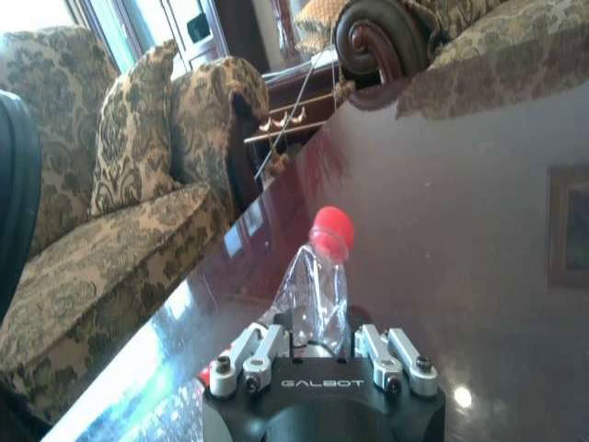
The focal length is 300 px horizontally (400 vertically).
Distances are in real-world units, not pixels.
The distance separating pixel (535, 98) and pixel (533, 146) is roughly 5 inches.
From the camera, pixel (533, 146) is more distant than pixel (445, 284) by 4 inches.
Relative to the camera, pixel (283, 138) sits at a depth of 63 inches.
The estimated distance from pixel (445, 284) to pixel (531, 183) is 5 inches.
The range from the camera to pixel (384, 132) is 20 inches.
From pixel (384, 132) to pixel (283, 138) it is 44 inches.
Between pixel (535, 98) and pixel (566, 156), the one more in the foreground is pixel (566, 156).
